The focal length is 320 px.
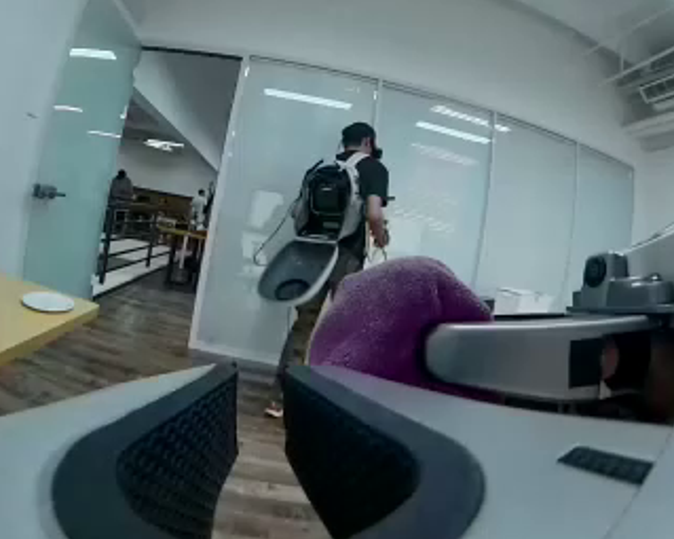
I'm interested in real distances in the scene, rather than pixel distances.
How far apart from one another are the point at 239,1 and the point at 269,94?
35.53 inches

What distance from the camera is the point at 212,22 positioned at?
1.938 m

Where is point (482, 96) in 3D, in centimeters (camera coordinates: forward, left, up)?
(258.7, -137.9, 148.3)

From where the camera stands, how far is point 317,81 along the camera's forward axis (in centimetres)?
224.3

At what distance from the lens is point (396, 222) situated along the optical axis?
8.400 feet

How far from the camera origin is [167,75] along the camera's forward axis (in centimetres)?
268.0

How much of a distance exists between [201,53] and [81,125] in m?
1.153

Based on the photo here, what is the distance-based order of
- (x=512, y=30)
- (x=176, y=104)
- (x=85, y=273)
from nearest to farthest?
1. (x=85, y=273)
2. (x=512, y=30)
3. (x=176, y=104)

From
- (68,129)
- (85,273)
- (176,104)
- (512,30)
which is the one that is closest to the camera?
(68,129)

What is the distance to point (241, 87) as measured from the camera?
82.95 inches

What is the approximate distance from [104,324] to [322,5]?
10.653ft

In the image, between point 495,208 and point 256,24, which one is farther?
point 495,208

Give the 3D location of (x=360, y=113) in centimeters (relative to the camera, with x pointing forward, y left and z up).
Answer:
(236.1, -22.2, 122.3)

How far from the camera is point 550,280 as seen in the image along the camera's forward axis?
3.050 meters

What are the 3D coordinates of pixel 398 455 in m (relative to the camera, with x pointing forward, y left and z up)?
(0.075, -0.016, -0.044)

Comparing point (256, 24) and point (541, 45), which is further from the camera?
point (541, 45)

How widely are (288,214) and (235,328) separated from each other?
970 mm

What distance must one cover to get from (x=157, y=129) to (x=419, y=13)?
3.349 meters

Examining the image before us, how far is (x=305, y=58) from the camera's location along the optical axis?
2178 millimetres

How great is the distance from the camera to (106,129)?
5.773ft

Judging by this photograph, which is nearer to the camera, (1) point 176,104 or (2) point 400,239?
(2) point 400,239

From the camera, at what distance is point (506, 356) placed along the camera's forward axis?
0.122m

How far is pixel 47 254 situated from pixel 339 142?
2.199m
